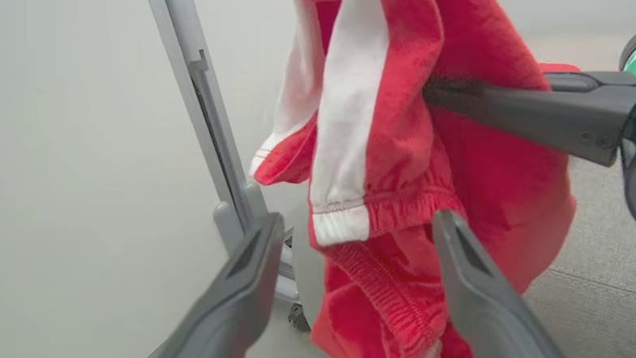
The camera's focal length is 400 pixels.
camera depth of point (89, 286) - 589 millimeters
point (554, 105)-point (34, 208) closer to camera - Point (554, 105)
distance from camera to point (462, 133) - 171 millimeters
point (167, 195) depth - 670 millimeters
measured depth of point (14, 112) - 496 millimeters
estimated depth of point (380, 208) - 139 millimeters
true distance point (167, 195) to point (89, 286) - 170 millimeters
